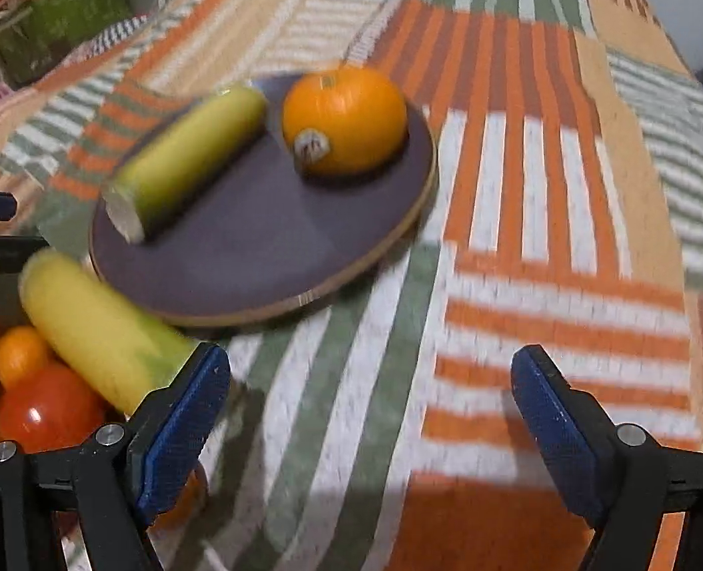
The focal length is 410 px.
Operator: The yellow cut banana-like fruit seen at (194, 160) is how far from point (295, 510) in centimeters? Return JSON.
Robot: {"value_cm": 17.0}
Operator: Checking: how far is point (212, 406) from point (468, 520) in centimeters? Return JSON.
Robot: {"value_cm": 8.3}
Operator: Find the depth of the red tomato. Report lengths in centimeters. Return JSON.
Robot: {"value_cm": 11.0}
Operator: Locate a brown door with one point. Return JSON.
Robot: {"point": null}
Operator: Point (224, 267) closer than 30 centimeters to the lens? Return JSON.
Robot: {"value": true}
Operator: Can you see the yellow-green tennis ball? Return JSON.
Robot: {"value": false}
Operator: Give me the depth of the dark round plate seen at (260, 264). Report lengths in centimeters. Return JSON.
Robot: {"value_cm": 17.7}
